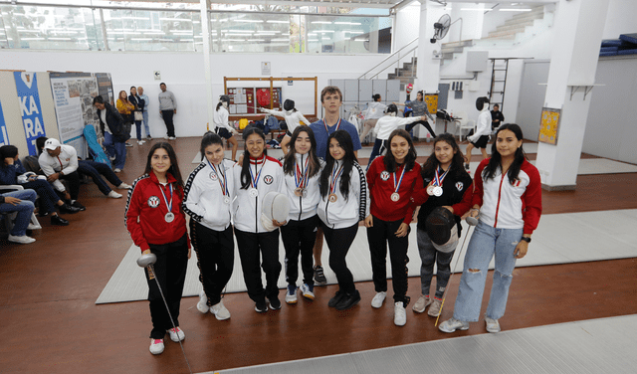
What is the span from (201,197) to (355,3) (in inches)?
506

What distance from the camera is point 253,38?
43.3ft

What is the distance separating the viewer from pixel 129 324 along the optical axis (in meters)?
3.10

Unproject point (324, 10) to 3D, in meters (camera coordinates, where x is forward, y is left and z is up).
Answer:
(13.56, -0.23, 6.41)

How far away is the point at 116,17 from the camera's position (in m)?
12.1

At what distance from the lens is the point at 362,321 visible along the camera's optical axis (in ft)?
10.3

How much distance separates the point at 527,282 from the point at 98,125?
29.8 feet

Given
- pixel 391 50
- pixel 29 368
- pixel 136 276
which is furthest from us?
pixel 391 50

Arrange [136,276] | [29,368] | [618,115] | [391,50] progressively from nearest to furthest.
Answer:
[29,368] → [136,276] → [618,115] → [391,50]

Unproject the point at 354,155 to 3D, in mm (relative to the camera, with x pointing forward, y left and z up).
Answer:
(3148, -306, 264)

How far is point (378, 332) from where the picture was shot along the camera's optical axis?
118 inches

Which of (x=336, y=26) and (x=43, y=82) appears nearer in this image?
(x=43, y=82)

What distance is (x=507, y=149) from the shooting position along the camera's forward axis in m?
2.61

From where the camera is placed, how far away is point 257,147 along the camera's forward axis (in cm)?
279

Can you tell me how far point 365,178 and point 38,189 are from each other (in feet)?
16.2

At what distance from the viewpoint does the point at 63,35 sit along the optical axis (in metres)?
11.9

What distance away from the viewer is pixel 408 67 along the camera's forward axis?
13.3 meters

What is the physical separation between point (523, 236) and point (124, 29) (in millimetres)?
13538

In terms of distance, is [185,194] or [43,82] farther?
[43,82]

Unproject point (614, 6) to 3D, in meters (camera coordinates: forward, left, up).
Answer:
(9.64, -7.63, 4.66)

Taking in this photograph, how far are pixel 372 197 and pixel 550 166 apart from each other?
5.34 meters

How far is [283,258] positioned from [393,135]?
204 centimetres

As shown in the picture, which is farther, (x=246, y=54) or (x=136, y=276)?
(x=246, y=54)
